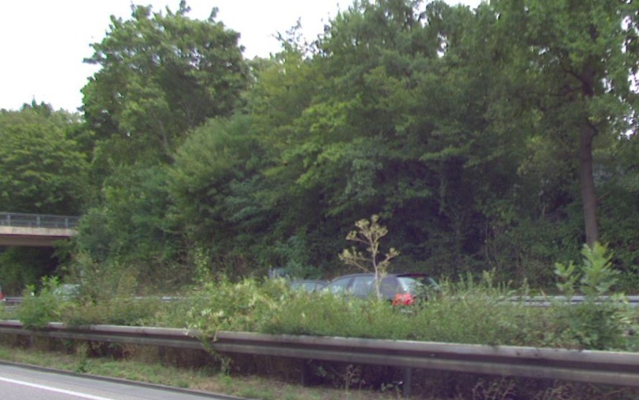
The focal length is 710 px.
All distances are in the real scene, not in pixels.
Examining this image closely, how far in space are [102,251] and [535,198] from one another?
36581 millimetres

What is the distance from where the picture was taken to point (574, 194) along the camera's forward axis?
86.2ft

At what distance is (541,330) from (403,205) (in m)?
27.9

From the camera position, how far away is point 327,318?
957 cm

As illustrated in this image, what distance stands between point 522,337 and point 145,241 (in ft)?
146

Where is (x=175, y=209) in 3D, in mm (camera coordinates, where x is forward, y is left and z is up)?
(43523, 8214, -649)

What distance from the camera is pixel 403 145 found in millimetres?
32048

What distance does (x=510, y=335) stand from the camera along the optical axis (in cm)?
736

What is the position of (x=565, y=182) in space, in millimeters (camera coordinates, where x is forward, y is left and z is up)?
(31609, -11196, 833)

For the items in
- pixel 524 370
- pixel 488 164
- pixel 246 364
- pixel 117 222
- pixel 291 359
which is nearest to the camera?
pixel 524 370

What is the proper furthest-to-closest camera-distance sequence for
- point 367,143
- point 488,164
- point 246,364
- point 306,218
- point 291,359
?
point 306,218 → point 367,143 → point 488,164 → point 246,364 → point 291,359

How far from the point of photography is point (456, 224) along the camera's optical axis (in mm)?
29770

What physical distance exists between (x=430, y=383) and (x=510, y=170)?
2078cm

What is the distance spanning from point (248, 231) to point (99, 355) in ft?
85.8

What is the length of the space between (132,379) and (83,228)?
48636mm

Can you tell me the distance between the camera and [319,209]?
1516 inches

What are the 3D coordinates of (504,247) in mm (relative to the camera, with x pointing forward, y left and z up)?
(29202, -7755, -1886)

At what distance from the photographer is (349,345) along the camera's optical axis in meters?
8.85

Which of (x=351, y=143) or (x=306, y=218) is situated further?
(x=306, y=218)

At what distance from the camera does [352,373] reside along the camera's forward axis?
10.1 metres

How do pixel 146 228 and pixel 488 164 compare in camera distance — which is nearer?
pixel 488 164

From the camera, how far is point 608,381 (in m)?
6.23

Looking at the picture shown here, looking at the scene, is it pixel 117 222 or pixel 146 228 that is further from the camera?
pixel 117 222
